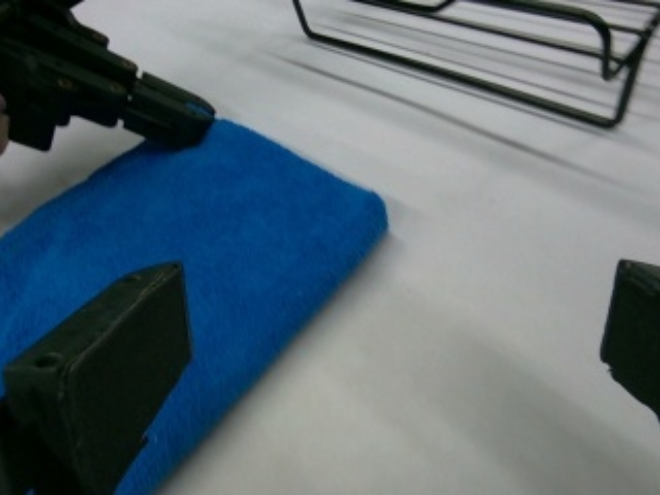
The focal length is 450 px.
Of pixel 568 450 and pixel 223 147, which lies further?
pixel 223 147

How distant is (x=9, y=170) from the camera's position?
11.73 inches

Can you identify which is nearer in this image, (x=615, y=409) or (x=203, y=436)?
(x=615, y=409)

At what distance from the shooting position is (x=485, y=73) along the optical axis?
0.22 metres

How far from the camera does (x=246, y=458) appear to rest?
0.14 metres

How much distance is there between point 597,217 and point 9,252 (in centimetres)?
25.9

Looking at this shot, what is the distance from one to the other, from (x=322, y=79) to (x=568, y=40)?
0.13 metres

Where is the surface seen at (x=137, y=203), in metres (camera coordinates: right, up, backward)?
(-0.092, 0.021, -0.220)

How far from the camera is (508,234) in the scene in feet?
0.54

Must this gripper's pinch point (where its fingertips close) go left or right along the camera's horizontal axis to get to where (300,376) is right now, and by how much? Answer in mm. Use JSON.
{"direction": "left", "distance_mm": 25}

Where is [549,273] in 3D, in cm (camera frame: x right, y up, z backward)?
(7.6, -0.9, -15.1)

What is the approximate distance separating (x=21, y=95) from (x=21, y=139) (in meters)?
0.03

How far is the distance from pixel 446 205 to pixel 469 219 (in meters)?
0.01

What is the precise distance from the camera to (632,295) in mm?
78

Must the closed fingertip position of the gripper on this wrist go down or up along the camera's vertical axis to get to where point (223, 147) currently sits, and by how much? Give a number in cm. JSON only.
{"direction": "up", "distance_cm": 5.5}

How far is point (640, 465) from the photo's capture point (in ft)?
0.37

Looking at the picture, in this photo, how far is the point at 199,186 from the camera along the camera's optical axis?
8.36 inches

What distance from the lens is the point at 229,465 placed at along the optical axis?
5.73 inches

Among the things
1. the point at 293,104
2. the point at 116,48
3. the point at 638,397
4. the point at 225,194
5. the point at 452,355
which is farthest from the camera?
the point at 116,48

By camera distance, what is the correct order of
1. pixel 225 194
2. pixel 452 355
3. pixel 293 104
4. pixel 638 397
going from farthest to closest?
pixel 293 104 > pixel 225 194 > pixel 452 355 > pixel 638 397

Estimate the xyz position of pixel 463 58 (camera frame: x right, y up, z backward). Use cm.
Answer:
(7.1, 10.1, -23.5)

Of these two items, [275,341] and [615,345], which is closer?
[615,345]

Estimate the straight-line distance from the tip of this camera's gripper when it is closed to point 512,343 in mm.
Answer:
58

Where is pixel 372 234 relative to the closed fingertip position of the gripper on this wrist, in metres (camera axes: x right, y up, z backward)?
(0.001, 0.011, -0.056)

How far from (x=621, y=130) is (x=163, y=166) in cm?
21.0

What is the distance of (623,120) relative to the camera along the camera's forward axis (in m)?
0.18

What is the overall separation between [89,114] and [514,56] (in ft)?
0.69
